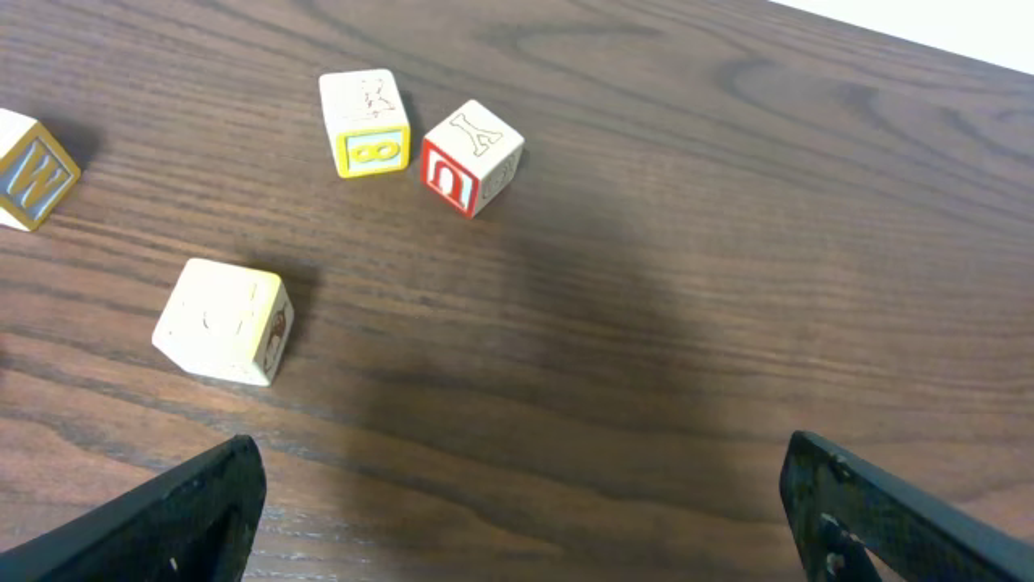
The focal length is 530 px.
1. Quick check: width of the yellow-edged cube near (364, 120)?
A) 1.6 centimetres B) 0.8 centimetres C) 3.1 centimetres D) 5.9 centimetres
C
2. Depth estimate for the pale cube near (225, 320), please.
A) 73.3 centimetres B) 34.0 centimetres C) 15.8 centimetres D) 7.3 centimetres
C
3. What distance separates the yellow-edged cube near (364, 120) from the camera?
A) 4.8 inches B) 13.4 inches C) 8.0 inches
C
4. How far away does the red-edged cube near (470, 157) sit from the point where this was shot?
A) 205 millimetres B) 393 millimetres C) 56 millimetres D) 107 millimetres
A
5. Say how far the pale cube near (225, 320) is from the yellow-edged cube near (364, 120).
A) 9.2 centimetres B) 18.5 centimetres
A
